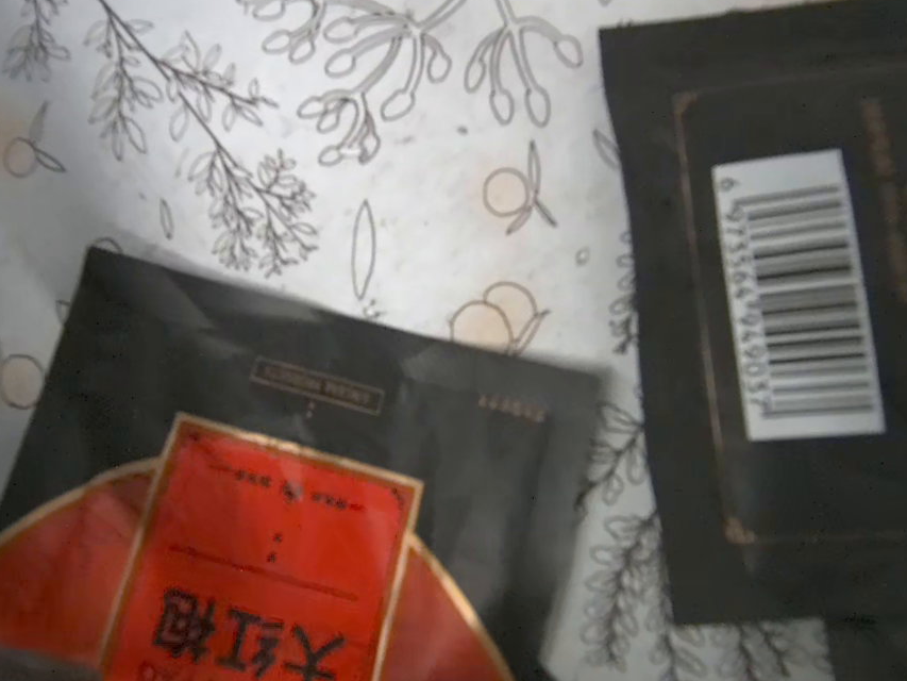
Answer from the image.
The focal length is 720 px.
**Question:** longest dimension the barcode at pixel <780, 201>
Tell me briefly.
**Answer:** Taking its longest dimension, the barcode at pixel <780, 201> measures about 36 millimetres.

